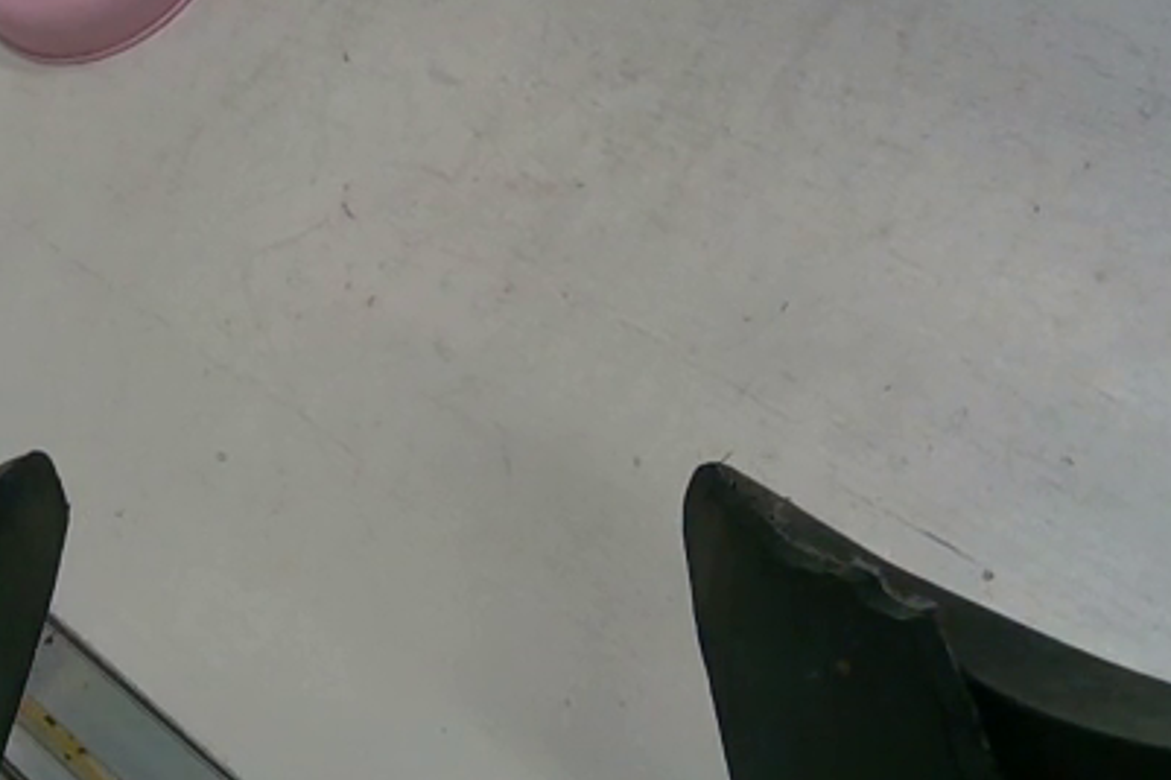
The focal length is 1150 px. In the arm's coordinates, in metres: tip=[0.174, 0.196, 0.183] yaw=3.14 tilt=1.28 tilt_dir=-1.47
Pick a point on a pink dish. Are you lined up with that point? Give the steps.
Pink dish: at (62, 1)
Spot straight below the gripper: (595, 651)
Gap right in the image ≈ -0.174 m
Gap up in the image ≈ 0.228 m
Image right, in the arm's axes = (cos(yaw), sin(yaw)) = (cos(3.14), sin(3.14)) = (-1.000, 0.002)
Image up, in the arm's axes = (-sin(yaw), cos(yaw)) = (-0.002, -1.000)
Move = gap right × image right + gap up × image up = -0.174 × (-1.000, 0.002) + 0.228 × (-0.002, -1.000) = (0.174, -0.228) m
Goal = tip + move = (0.174, 0.196) + (0.174, -0.228) = (0.348, -0.032) m
Distance to move = √(0.174² + (-0.228)²) = 0.287 m
Lined up (within 0.02 m)? 0.287 ≥ 0.02, so no
